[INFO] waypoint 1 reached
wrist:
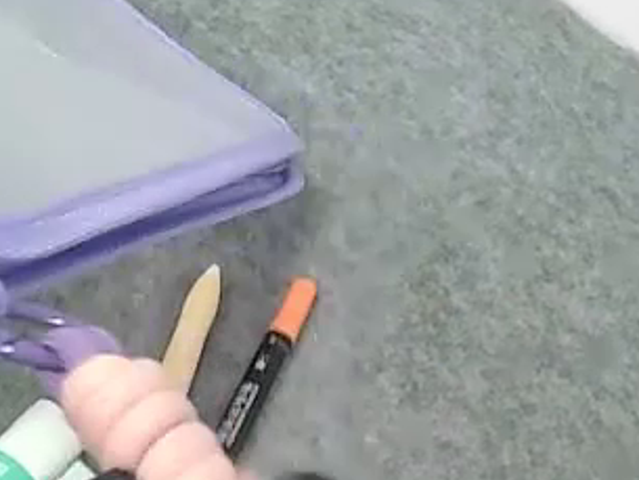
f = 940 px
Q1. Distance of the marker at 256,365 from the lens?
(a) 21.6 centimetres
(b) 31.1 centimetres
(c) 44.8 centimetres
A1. b

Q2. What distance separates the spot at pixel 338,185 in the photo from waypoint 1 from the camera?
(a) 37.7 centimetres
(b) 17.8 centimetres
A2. a

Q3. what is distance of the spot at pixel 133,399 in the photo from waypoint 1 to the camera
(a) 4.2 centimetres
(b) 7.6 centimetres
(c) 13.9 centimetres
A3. c

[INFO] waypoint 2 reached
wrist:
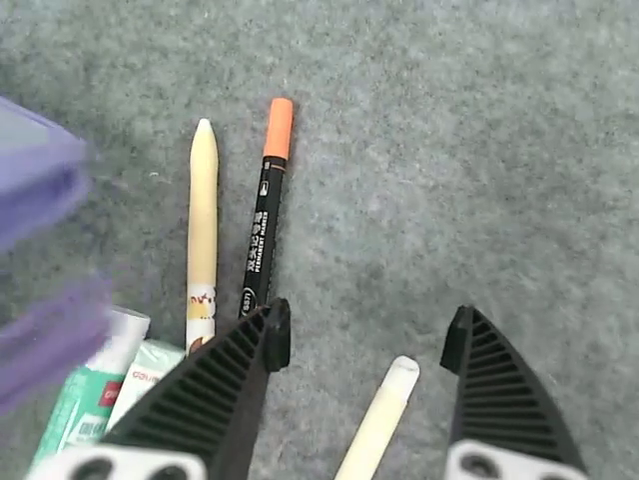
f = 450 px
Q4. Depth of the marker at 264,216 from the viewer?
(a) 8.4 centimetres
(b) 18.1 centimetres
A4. b

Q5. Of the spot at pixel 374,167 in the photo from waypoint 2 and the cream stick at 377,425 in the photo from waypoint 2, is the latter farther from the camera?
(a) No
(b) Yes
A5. a

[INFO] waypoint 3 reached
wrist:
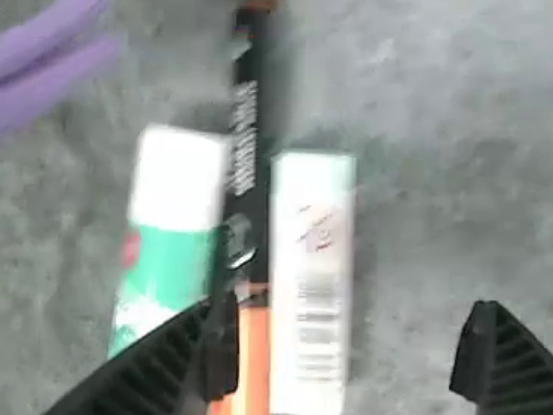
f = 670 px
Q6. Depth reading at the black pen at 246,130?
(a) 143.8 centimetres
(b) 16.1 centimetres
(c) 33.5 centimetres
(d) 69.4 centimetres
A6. b

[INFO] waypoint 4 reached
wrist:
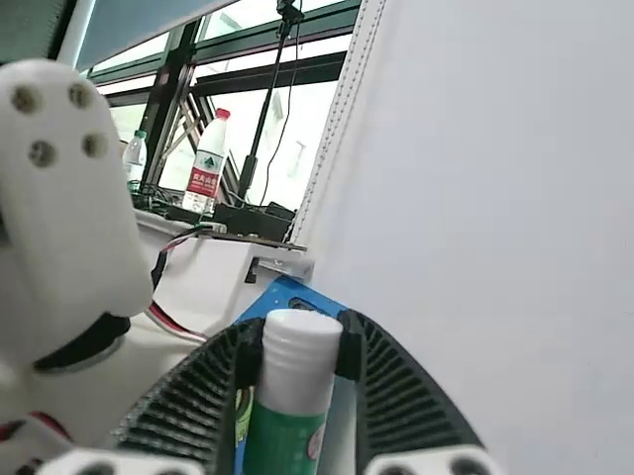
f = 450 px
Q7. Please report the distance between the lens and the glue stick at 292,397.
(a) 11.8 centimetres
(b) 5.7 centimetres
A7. a

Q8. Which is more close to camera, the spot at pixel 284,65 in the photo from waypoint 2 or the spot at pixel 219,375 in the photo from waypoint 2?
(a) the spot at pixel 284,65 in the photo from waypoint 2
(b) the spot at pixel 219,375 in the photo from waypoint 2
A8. b

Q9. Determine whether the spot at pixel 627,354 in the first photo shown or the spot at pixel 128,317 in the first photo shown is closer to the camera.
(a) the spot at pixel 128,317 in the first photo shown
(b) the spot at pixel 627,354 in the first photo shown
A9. a

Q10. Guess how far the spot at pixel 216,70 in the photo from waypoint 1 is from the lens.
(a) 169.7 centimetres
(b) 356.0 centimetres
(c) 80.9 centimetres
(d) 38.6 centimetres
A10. d

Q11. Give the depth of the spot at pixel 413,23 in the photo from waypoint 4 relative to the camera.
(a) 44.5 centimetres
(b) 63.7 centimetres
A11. b

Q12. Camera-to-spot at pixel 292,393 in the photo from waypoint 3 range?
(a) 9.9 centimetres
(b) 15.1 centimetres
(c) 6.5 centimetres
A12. b

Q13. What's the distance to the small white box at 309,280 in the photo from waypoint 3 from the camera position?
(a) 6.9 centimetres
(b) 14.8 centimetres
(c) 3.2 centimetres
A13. b

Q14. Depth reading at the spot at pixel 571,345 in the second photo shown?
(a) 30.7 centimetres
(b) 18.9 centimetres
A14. b

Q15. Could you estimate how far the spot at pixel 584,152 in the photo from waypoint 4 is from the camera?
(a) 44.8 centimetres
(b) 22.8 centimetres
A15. a

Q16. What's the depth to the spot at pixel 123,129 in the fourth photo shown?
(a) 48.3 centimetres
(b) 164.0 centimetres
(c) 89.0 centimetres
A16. b

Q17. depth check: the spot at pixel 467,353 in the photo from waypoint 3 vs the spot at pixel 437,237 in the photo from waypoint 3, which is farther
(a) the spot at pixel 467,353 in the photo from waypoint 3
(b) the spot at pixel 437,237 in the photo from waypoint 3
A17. b

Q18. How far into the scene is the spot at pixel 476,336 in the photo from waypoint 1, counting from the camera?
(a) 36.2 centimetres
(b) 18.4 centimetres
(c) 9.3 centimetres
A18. a

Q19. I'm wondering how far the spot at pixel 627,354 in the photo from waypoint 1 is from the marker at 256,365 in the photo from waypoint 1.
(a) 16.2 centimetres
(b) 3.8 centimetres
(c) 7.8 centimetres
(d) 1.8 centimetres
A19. a

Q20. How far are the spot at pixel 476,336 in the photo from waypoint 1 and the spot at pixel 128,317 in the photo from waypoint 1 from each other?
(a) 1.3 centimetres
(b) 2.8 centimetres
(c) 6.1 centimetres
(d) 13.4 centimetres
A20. d

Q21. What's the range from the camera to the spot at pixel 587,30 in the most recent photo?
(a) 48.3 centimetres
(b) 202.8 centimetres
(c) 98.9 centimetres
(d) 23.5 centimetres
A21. a

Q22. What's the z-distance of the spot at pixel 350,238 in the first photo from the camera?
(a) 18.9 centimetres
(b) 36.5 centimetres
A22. b

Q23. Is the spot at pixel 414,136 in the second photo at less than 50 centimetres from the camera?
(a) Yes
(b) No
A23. a

